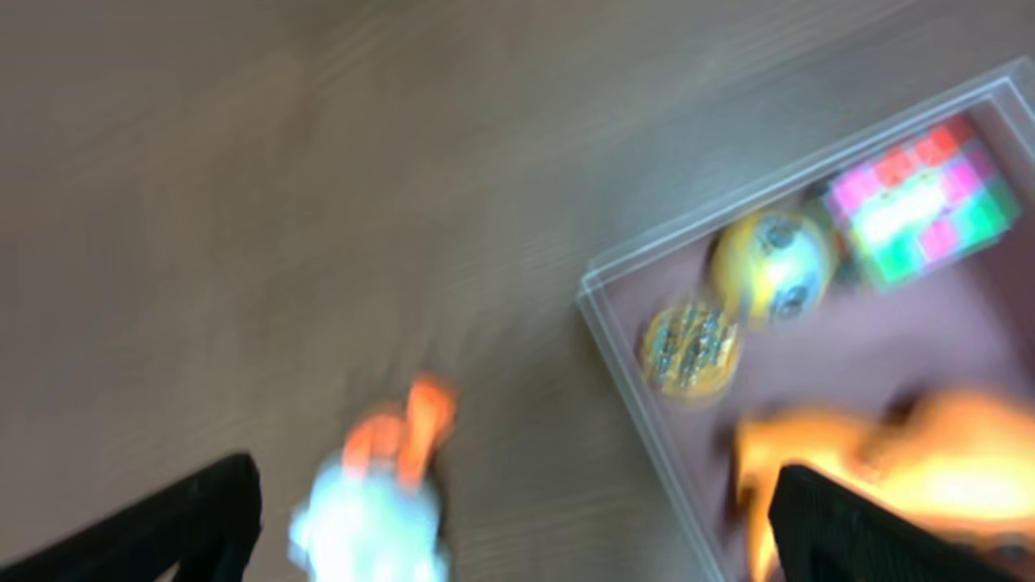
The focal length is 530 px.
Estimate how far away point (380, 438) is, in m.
0.35
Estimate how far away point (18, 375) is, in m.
0.45
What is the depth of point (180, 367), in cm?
40.7
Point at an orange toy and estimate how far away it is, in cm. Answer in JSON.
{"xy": [943, 466], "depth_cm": 23.6}
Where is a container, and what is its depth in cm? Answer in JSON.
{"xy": [932, 332], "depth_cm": 28.9}
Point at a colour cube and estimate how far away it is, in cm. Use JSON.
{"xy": [922, 204], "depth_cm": 24.5}
